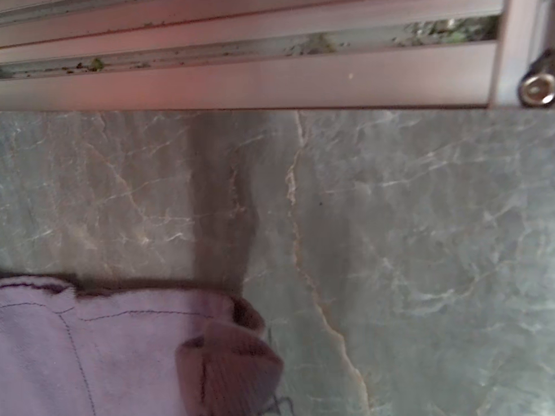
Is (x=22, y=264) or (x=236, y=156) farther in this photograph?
(x=22, y=264)

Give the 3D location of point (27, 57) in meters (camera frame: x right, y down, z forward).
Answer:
(-0.162, -0.091, 0.226)

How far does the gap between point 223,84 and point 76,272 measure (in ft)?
0.46

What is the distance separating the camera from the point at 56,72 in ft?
0.74

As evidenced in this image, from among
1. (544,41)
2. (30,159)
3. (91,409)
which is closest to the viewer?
(544,41)

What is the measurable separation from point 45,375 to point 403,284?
0.24 metres

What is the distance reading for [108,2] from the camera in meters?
0.23

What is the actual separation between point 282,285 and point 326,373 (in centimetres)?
4.3

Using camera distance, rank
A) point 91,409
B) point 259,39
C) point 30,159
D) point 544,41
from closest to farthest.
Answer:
point 544,41, point 259,39, point 30,159, point 91,409

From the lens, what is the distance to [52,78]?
0.22 metres

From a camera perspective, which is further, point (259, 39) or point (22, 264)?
point (22, 264)

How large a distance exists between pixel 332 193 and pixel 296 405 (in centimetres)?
10.0

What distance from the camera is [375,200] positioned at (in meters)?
0.16

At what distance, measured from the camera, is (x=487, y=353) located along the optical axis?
15.6cm

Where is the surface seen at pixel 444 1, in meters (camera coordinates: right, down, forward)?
(0.060, -0.071, 0.156)

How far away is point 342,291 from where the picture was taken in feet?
0.55

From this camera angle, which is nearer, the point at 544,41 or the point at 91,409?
the point at 544,41

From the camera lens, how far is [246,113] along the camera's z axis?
0.17m

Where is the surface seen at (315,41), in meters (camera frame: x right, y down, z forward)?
(0.015, -0.068, 0.176)

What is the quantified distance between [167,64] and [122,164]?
0.06 m

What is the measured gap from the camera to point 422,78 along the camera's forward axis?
162mm

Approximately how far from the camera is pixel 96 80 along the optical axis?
0.673 feet

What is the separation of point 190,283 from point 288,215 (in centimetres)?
6.4
